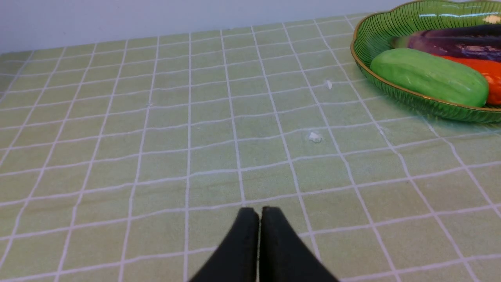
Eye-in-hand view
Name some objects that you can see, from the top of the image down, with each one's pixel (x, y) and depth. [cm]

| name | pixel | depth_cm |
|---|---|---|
| purple eggplant | [487, 30] | 40.3 |
| green basket | [372, 35] | 44.9 |
| purple eggplant | [483, 48] | 38.0 |
| green cucumber | [426, 74] | 35.3 |

